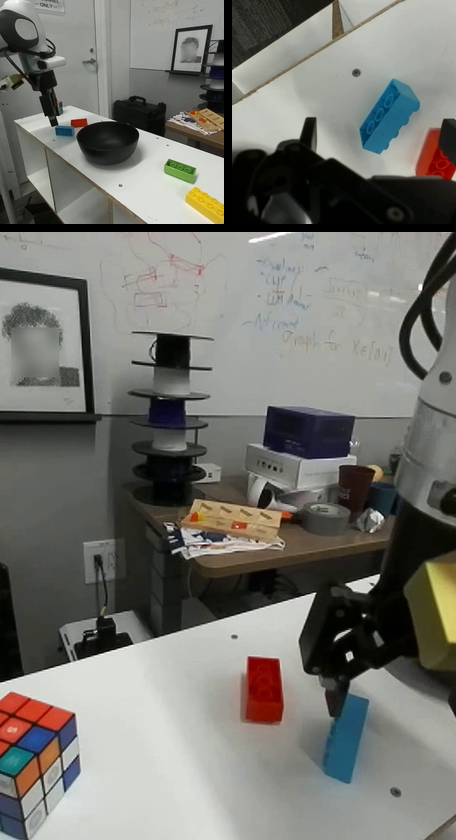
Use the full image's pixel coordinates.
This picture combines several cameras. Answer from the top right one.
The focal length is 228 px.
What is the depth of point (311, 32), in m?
0.484
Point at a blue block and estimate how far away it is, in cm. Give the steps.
Position in the image: (392, 121)
Opposite edges: (368, 150), (410, 87)
Size in pixels = √((410 - 368)² + (150 - 87)²) = 76 px
Actual size ≈ 7.0 cm
Depth = focal length × actual size / size in pixels = 228 × 7.0 / 76 = 21.0 cm
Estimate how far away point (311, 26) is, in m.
0.478
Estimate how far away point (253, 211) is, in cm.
7.8
